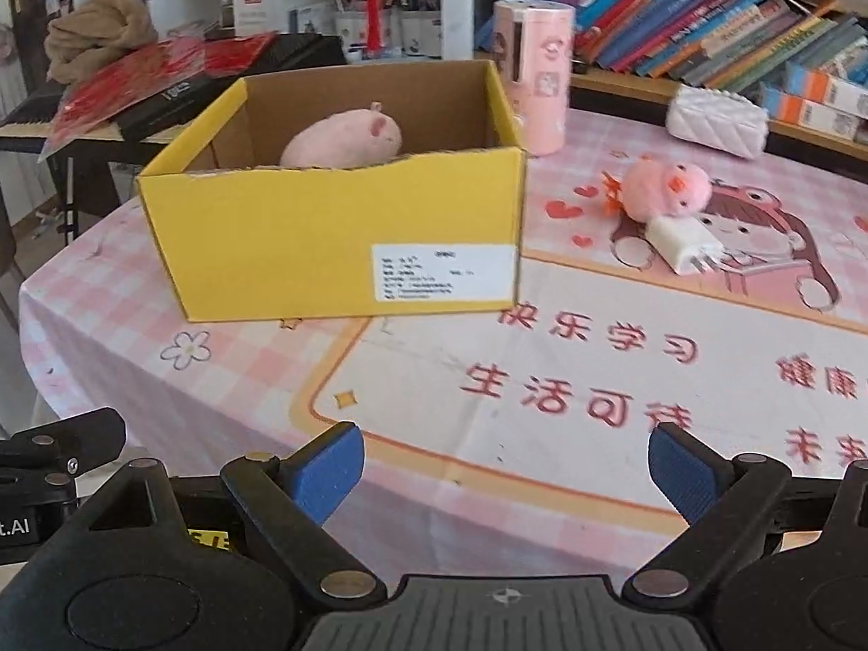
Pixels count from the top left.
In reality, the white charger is 0.060 meters wide.
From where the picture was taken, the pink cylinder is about 0.496 meters away.
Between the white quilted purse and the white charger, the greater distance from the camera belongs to the white quilted purse.
